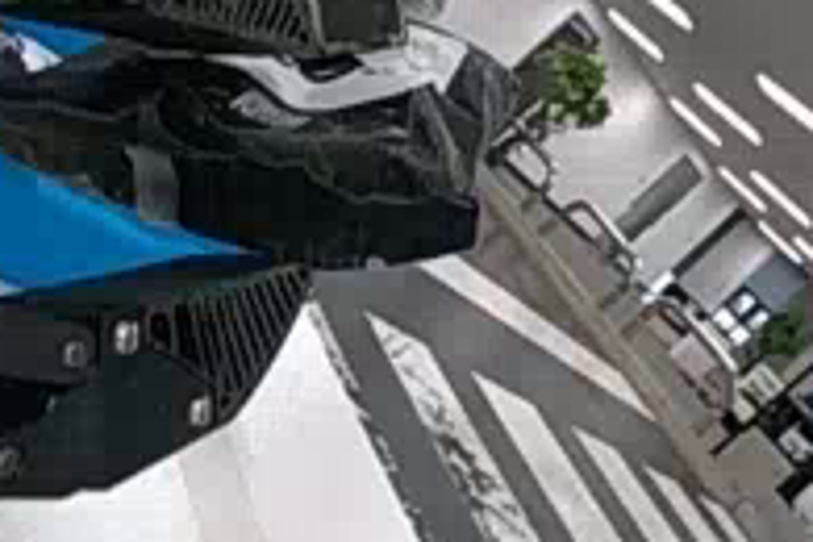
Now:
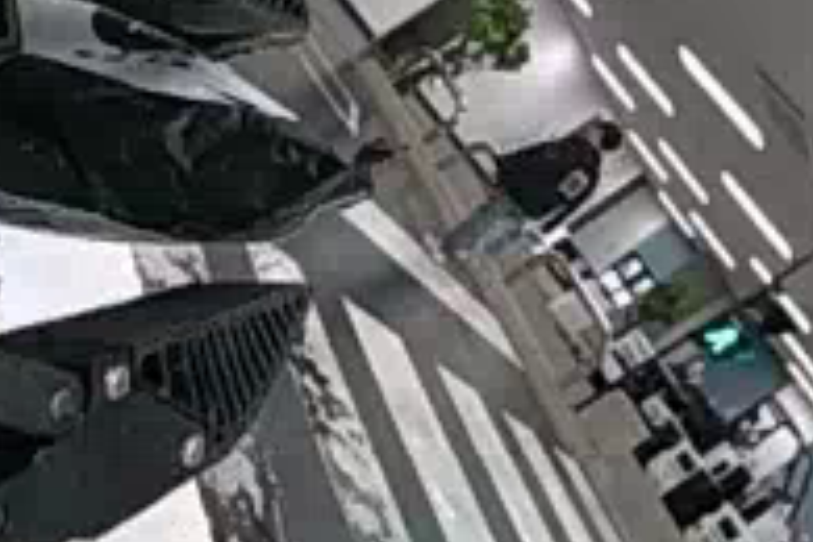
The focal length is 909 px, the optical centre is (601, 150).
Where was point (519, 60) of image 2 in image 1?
[600, 115]
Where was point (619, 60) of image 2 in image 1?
[697, 98]
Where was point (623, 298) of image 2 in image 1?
[740, 334]
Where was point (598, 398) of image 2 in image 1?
[733, 439]
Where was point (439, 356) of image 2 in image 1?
[573, 418]
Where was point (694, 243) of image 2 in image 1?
[803, 269]
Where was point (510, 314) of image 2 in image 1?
[633, 367]
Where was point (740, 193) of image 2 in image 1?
out of view
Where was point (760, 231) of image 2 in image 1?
out of view
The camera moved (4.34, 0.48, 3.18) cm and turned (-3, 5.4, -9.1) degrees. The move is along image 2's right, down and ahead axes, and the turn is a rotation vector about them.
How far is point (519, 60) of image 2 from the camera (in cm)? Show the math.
In image 1: (600, 115)
Lens distortion: small
Corrected for the turn = (600, 115) rotated by (3, -5.4, 9.1) degrees = (524, 61)
Shift in x = 524 − 519 = 5 px, too small to triangulate
Estimated depth ≈ 819.9 cm
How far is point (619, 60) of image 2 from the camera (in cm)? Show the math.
In image 1: (697, 98)
Lens distortion: small
Corrected for the turn = (697, 98) rotated by (3, -5.4, 9.1) degrees = (622, 60)
Shift in x = 622 − 619 = 3 px, too small to triangulate
Estimated depth ≈ 811.3 cm
